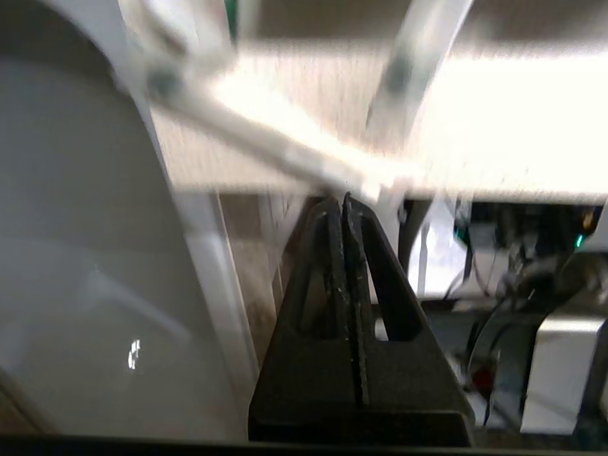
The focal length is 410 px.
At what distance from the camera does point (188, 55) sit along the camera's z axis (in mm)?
231

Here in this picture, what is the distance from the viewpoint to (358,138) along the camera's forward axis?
0.281 m

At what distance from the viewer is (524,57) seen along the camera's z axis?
0.767ft

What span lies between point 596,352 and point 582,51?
28.1 centimetres

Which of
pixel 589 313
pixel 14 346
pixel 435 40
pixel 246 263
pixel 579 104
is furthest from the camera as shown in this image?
pixel 14 346

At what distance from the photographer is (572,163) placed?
0.265 m

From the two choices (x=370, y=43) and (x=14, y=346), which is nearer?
(x=370, y=43)

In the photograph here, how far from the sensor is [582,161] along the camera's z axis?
0.862 ft

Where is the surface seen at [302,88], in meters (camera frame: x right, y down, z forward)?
(-0.001, -0.091, 0.268)

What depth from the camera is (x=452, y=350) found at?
408 mm

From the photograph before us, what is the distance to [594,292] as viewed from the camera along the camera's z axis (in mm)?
392

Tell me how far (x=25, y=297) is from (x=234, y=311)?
2.369 feet

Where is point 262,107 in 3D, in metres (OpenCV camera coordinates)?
(-0.027, -0.081, 0.277)

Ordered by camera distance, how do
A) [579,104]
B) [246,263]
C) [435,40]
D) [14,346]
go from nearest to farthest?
[435,40] < [579,104] < [246,263] < [14,346]

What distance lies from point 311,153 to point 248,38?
0.082m

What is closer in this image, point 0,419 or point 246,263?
point 246,263

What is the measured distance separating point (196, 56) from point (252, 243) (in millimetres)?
492

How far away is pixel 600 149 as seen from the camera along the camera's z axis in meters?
0.256

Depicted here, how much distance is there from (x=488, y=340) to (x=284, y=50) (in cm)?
32.0

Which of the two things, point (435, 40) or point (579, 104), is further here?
point (579, 104)

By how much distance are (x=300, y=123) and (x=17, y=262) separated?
1.128 meters

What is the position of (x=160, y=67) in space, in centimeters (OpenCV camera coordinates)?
(-9.2, -10.4, 26.5)

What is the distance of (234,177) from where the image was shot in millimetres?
317
